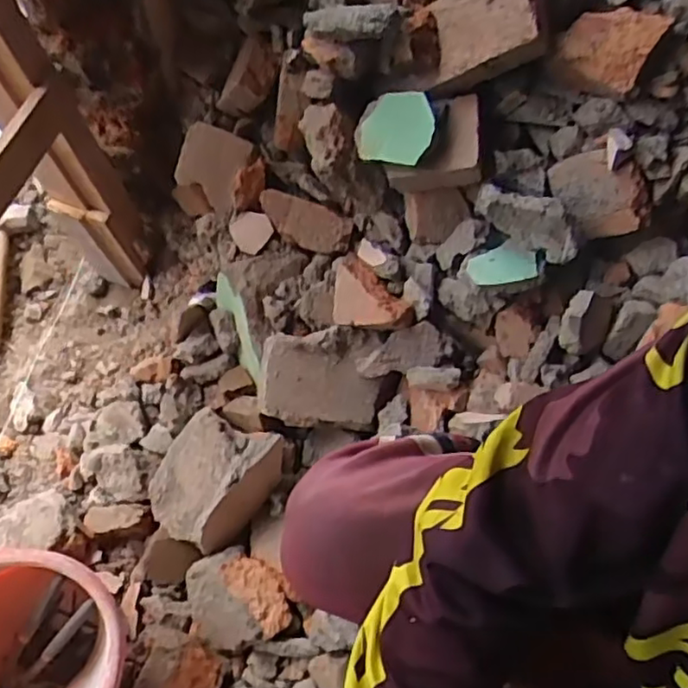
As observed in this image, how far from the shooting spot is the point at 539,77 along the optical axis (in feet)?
2.726

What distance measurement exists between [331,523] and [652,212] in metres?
0.621

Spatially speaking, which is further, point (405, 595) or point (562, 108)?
point (562, 108)

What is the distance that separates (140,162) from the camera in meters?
1.010

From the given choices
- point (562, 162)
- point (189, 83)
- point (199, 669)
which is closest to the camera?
point (199, 669)

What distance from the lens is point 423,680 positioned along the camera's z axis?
38.3 centimetres

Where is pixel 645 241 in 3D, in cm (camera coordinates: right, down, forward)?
(40.0, -13.6, 87.9)

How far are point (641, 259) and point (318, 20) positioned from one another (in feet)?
1.661

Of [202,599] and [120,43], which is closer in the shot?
[202,599]

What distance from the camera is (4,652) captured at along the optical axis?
0.805m

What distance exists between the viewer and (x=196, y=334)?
0.996 meters

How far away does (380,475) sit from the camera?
48.5cm

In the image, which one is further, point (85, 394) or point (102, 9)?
point (85, 394)

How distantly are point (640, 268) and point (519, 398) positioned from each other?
239mm

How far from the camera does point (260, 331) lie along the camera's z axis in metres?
0.932

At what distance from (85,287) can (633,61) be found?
915 mm

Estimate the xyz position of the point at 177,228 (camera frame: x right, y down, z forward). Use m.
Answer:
(-0.275, -0.190, 1.090)

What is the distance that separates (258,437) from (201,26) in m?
0.568

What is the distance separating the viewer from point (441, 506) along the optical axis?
1.358 feet

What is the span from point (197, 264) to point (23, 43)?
40.9cm

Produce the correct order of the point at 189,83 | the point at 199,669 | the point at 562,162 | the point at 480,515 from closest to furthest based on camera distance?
the point at 480,515
the point at 199,669
the point at 562,162
the point at 189,83

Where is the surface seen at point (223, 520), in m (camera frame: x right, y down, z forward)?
(-0.153, 0.225, 0.829)

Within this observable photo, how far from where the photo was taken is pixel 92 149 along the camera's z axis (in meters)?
0.917
